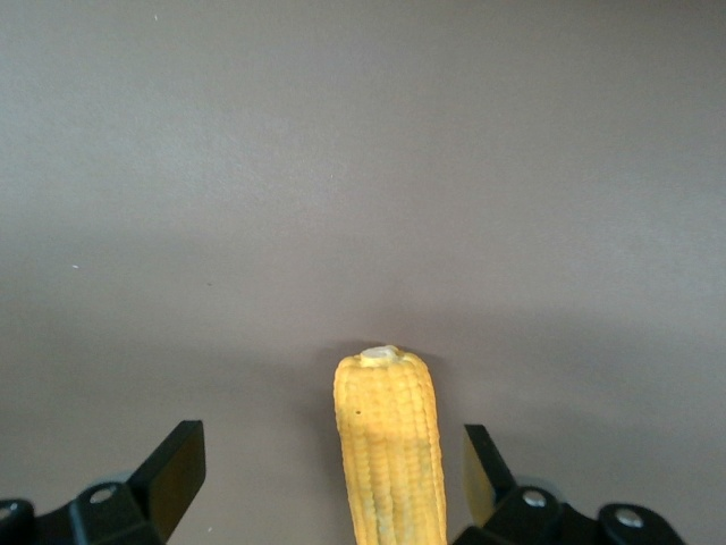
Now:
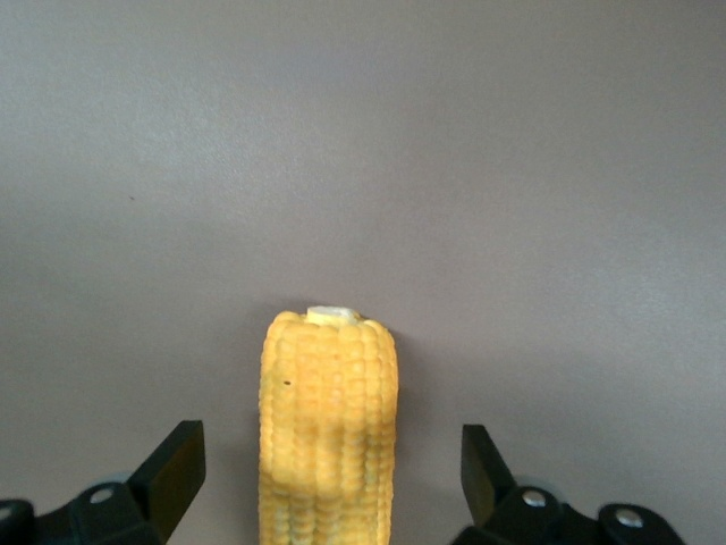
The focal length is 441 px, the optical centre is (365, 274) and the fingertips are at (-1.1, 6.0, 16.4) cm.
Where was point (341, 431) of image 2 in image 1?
[400, 440]
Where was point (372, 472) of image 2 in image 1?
[426, 464]
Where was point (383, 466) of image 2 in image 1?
[434, 457]
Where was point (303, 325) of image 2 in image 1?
[361, 369]
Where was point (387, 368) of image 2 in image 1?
[425, 388]
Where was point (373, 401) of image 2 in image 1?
[420, 415]
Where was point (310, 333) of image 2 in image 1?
[368, 375]
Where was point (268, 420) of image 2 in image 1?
[347, 440]
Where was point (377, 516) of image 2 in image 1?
[435, 493]
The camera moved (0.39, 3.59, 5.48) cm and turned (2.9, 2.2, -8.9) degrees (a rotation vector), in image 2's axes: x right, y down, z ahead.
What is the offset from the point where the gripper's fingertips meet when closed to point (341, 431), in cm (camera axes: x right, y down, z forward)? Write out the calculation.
Same point in image 1: (400, 440)
Lens distortion: small
Corrected for the turn = (400, 440) rotated by (-2.9, -2.2, 8.9) degrees = (355, 468)
Disparity in y = 468 - 431 = 37 px
Pixels from centre = 468 - 274 = 194 px
Depth = (focal length · move down - pixels from centre · move ahead) / disparity = (441 · 3.59 - 194 · 5.48) / 37 = (1583.19 - 1063.12) / 37 = 520.07 / 37 = 14.1 cm
Right of the camera = (x - centre x) · depth / focal length = (341 - 365) · 14.1 / 441 = -0.8 cm
Down from the camera = (y - centre y) · depth / focal length = (431 - 274) · 14.1 / 441 = 5.0 cm
From the fingertips = (right, down, depth) - fingertips = (-0.8, 5.0, 14.1) - (-1.1, 6.0, 16.4) = (0.3, -1.0, -2.3) cm
Would the fingertips close on that exact spot? maybe
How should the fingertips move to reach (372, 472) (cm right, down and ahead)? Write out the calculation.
Same point in image 1: (426, 464)
Lens distortion: small
Corrected for the turn = (426, 464) rotated by (-2.9, -2.2, 8.9) degrees = (378, 496)
Disparity in y = 496 - 472 = 24 px
Pixels from centre = 496 - 274 = 222 px
Depth = (focal length · move down - pixels from centre · move ahead) / disparity = (441 · 3.59 - 222 · 5.48) / 24 = (1583.19 - 1216.56) / 24 = 366.63 / 24 = 15.3 cm
Right of the camera = (x - centre x) · depth / focal length = (372 - 365) · 15.3 / 441 = 0.2 cm
Down from the camera = (y - centre y) · depth / focal length = (472 - 274) · 15.3 / 441 = 6.9 cm
From the fingertips = (right, down, depth) - fingertips = (0.2, 6.9, 15.3) - (-1.1, 6.0, 16.4) = (1.3, 0.9, -1.1) cm
Would the fingertips close on that exact spot? yes
